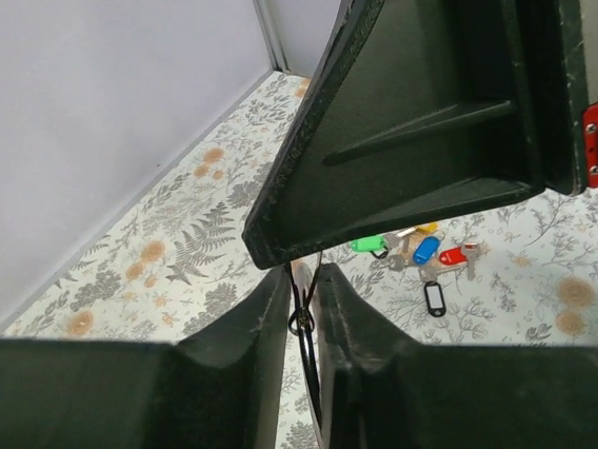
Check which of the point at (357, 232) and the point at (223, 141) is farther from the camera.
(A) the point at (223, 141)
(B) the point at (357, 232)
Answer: (A) the point at (223, 141)
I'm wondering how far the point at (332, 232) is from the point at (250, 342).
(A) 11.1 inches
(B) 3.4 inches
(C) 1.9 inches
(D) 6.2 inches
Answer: (C) 1.9 inches
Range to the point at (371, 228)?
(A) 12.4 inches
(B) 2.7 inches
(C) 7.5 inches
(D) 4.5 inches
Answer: (D) 4.5 inches
